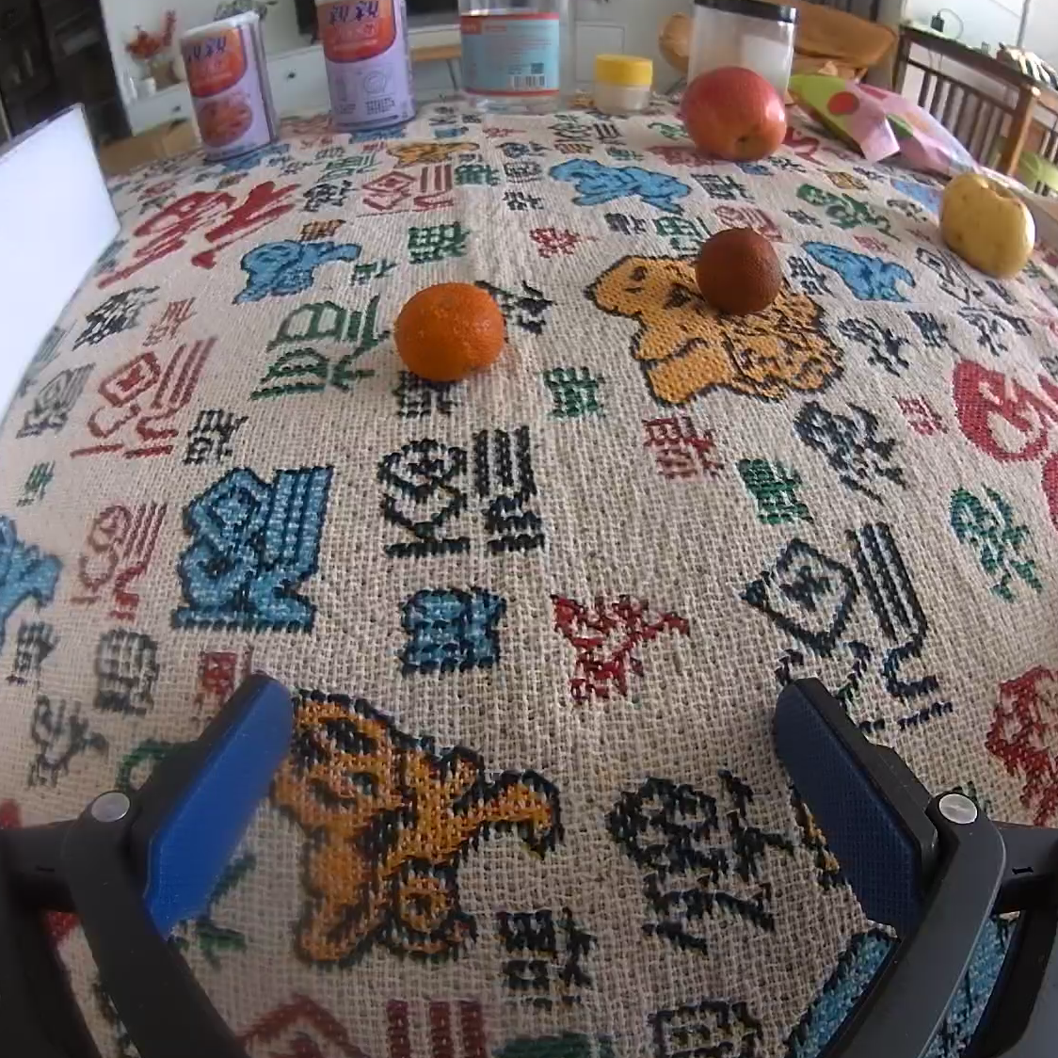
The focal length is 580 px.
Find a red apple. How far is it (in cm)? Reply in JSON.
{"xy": [732, 113], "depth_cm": 26.9}
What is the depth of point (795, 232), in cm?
24.2
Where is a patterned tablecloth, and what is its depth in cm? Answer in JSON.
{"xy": [537, 480], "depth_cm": 14.7}
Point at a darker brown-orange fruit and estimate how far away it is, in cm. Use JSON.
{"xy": [737, 271], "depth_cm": 17.7}
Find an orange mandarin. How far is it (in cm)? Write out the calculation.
Pixel: (449, 332)
Edge pixels: (396, 352), (501, 310)
Apparent size = √((501 − 396)² + (352 − 310)²) = 113 px
Real size ≈ 3.3 cm
Depth = focal length × real size / apparent size = 580 × 3.3 / 113 = 16.9 cm
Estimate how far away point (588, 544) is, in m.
0.136
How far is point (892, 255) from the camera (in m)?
0.236
